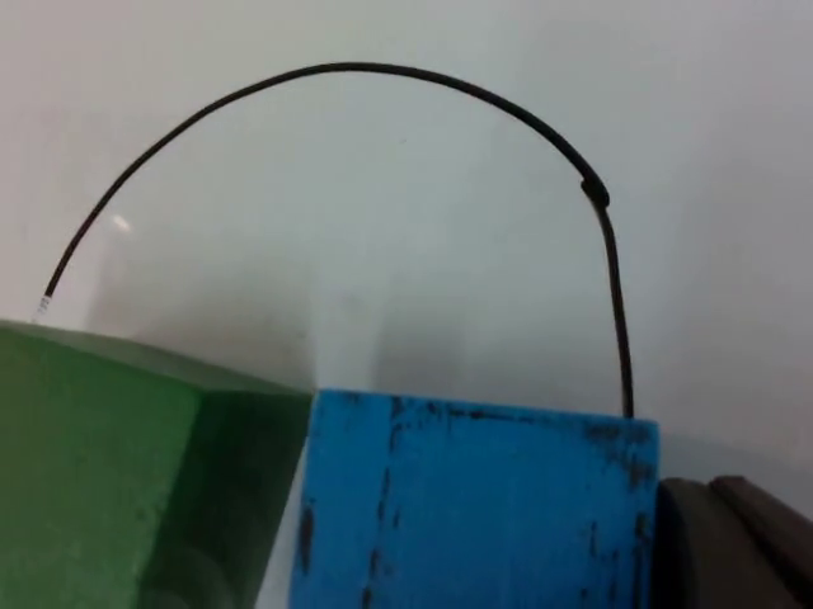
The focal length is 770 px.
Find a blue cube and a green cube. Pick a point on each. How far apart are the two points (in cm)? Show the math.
Blue cube: at (469, 506), depth ≈ 10.4 cm
Green cube: at (114, 468), depth ≈ 12.1 cm
Gap in the image plane ≈ 5.4 cm
Depth gap = 12.1 − 10.4 = 1.7 cm
Distance = √(gap in the image plane² + depth gap²) = √(5.4² + 1.7²) = 5.7 cm
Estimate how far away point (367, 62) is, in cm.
17.9
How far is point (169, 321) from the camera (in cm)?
18.0
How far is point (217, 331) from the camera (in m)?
0.176
